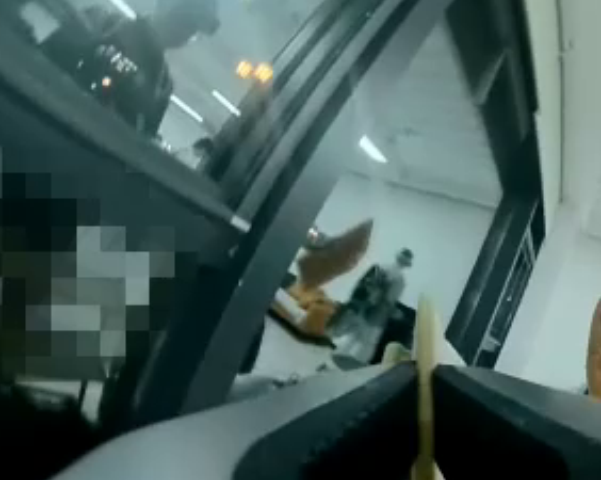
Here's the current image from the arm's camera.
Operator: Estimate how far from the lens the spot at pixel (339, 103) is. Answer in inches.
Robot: Depth: 19.7 in.
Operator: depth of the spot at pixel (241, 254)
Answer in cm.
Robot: Somewhere near 50.4 cm.
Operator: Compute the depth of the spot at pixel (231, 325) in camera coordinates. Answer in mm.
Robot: 506 mm or so.
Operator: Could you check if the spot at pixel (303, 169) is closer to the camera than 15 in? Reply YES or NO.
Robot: NO.
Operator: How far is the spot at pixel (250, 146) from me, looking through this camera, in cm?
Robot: It's 51.6 cm away.
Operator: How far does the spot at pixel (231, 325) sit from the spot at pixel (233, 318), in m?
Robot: Just about 0.011 m.
